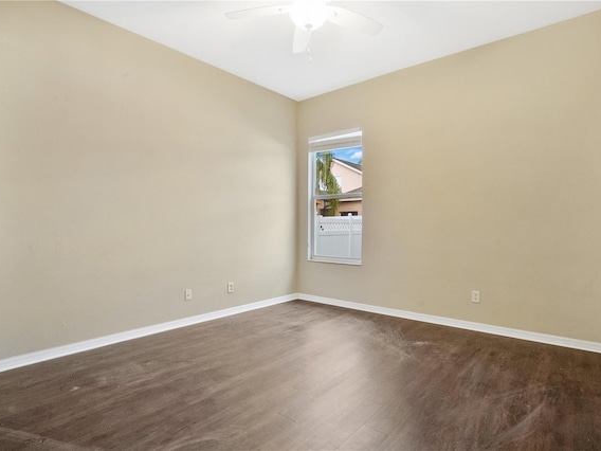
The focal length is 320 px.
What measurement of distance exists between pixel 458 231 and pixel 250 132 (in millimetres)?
2730

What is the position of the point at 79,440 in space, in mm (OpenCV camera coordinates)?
(-1080, 1055, 1589)

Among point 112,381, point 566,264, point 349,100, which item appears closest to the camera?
point 112,381

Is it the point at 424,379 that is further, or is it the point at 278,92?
the point at 278,92

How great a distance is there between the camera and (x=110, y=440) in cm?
158

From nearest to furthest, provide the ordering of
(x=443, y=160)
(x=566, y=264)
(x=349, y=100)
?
1. (x=566, y=264)
2. (x=443, y=160)
3. (x=349, y=100)

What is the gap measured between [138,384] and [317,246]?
2.99 m

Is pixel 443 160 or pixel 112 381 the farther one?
pixel 443 160

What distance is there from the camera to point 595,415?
177 centimetres

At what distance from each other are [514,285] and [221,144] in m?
3.43

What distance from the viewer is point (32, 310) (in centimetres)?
250

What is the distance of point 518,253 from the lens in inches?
118

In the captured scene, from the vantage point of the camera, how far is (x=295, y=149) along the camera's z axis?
4.74m

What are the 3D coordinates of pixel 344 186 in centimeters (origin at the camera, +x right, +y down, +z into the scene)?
(61, -54, 444)

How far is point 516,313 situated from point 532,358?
0.57 m

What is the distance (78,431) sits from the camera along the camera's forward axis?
1.66m

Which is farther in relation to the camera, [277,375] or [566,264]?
[566,264]

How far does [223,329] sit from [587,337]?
330cm

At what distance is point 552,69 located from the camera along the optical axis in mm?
2846

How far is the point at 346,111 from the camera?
424 centimetres

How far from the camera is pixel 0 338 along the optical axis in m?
2.37

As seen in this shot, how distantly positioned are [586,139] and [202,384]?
11.9 ft

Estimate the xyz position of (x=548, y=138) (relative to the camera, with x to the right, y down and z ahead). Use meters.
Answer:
(2.25, -0.79, 2.86)
